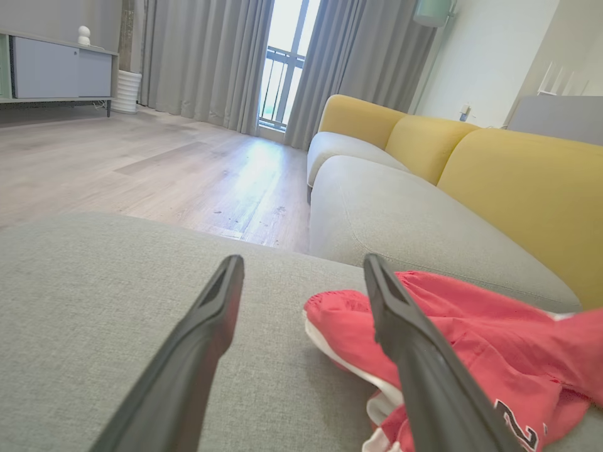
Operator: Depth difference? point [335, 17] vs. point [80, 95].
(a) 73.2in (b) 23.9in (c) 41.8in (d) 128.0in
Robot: (c) 41.8in
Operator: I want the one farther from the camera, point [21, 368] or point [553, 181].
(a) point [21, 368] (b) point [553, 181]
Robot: (b) point [553, 181]
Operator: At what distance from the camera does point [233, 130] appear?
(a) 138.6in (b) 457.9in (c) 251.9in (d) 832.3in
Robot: (a) 138.6in
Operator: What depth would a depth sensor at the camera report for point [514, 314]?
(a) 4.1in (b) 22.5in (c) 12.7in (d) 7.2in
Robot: (c) 12.7in
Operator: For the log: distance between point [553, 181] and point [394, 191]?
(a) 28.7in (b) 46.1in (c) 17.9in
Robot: (c) 17.9in
